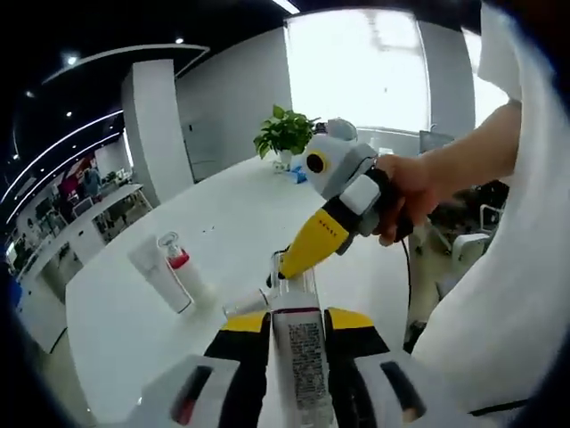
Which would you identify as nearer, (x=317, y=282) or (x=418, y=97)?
(x=317, y=282)

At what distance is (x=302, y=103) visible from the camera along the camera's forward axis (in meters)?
2.025

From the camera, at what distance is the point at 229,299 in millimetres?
354

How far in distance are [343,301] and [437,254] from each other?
1525 millimetres

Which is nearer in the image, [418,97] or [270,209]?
[270,209]

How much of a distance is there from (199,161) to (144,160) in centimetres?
138.5

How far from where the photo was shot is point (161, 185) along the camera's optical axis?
2.144 m

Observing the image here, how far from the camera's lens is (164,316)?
1.009 ft

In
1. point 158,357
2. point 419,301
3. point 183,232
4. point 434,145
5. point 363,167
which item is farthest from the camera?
point 434,145

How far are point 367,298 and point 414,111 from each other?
221.4cm

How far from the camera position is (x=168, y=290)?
0.268m

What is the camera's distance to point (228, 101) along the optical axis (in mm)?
2313

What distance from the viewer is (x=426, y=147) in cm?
129.0

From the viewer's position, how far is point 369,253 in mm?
427

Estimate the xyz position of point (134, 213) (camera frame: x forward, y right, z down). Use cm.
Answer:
(243.0, -280.6, -21.9)

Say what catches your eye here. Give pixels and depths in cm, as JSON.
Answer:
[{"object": "tube", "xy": [298, 356], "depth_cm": 8.2}, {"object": "table", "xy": [240, 214], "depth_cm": 65.9}]

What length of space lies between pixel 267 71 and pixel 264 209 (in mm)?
2360

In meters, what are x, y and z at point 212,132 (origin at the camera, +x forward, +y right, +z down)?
(2.711, -1.380, -1.588)
